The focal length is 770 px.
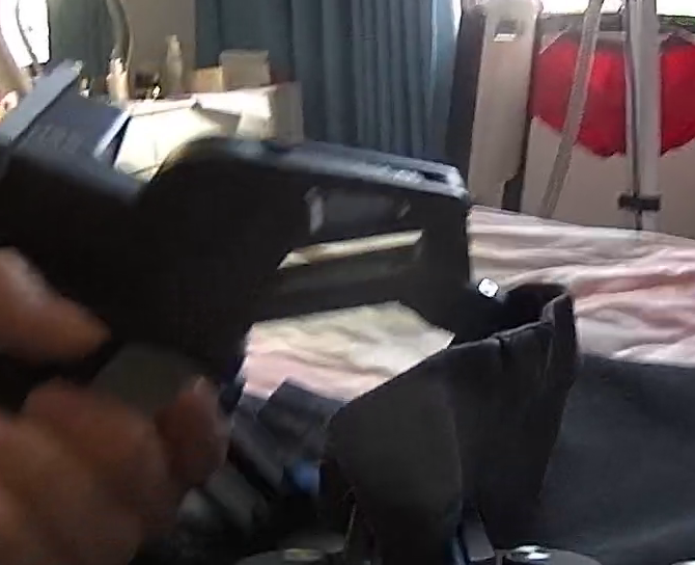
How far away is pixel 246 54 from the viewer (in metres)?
2.06

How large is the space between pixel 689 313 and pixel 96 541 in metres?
0.53

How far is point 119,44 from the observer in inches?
76.60

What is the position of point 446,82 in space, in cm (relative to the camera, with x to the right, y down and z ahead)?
(24.9, -51.7, 193.9)

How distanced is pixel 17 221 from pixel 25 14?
5.851 ft

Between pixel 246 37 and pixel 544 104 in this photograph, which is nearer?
pixel 544 104

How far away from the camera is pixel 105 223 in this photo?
0.20m

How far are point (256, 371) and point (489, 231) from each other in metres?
0.32

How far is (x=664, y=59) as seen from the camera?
1.38 m

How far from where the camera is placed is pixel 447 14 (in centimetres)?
190.9

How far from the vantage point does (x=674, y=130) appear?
1386mm

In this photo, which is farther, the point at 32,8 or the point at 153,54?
the point at 153,54

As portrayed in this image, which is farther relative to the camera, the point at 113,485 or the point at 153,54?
the point at 153,54

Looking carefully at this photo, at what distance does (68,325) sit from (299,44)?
206.6 cm

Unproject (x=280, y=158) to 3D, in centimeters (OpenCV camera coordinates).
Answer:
(-1.8, -3.3, 20.4)

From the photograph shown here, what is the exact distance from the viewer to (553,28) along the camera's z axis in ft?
4.90

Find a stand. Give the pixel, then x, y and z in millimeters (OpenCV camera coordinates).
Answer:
[633, 88], at (475, -334, 1216)

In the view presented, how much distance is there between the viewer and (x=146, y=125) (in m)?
1.61
